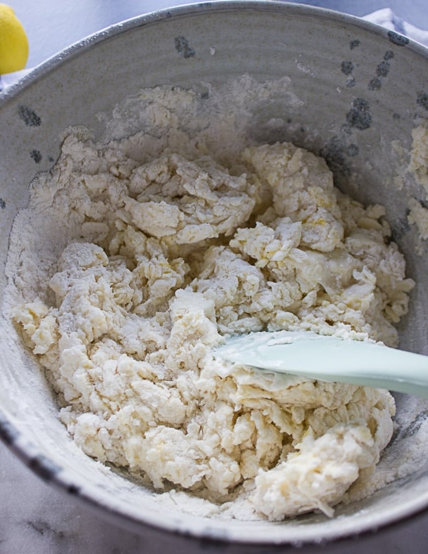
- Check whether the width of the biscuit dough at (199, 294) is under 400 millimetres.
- yes
